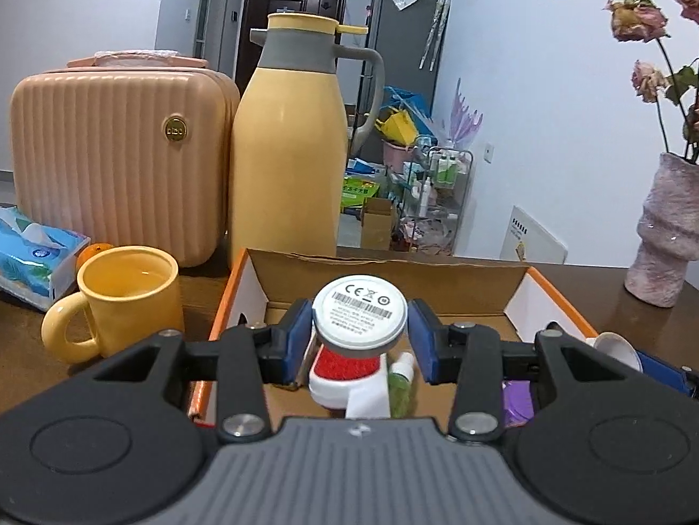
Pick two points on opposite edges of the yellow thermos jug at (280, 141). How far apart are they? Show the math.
Actual size ≈ 13.3 cm
Endpoints: (232, 132), (346, 154)
Size in the image = √((346 − 232)² + (154 − 132)²) = 116 px
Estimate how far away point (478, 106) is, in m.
2.048
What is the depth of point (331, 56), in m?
0.426
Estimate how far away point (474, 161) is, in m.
2.044
